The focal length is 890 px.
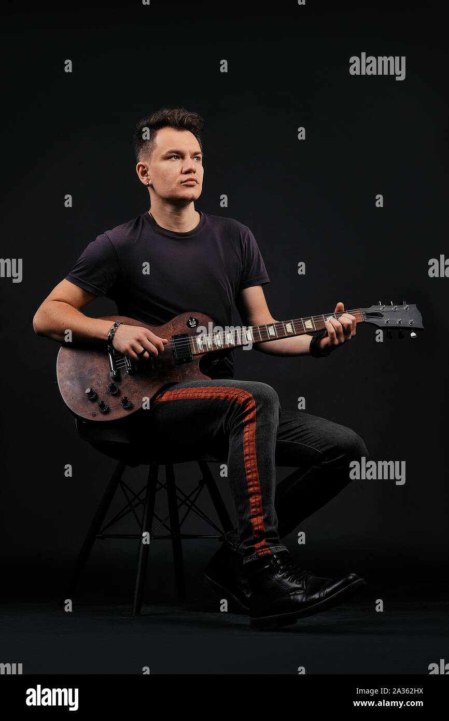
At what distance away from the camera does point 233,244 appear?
3.31 metres

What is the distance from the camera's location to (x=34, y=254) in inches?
177

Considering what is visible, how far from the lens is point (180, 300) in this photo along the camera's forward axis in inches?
122

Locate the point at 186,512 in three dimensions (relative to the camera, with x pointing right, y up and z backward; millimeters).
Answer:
(-145, -586, -3428)

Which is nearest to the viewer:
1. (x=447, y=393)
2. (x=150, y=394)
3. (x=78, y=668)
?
(x=78, y=668)

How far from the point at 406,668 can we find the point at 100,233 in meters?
2.95

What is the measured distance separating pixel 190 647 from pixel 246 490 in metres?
0.46

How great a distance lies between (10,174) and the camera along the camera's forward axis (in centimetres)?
456

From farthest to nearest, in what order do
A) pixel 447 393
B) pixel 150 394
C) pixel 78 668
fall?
pixel 447 393 → pixel 150 394 → pixel 78 668

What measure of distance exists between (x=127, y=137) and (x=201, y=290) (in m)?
1.79

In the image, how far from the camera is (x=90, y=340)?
2.99m

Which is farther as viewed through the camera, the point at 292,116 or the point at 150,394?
the point at 292,116

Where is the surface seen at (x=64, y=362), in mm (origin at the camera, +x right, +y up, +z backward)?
(-544, -6, -3018)

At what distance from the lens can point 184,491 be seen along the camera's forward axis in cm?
444

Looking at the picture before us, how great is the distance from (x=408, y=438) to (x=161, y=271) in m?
1.91

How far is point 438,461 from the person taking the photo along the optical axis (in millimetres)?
4473

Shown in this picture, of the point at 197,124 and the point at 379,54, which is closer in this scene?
the point at 197,124

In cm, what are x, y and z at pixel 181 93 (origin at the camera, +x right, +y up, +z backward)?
(-23, 139, -463)

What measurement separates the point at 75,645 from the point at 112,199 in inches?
105

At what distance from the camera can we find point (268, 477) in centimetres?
257

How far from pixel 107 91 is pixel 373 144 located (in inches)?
55.3

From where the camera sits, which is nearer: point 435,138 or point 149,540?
point 149,540

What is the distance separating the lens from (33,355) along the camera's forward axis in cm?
447
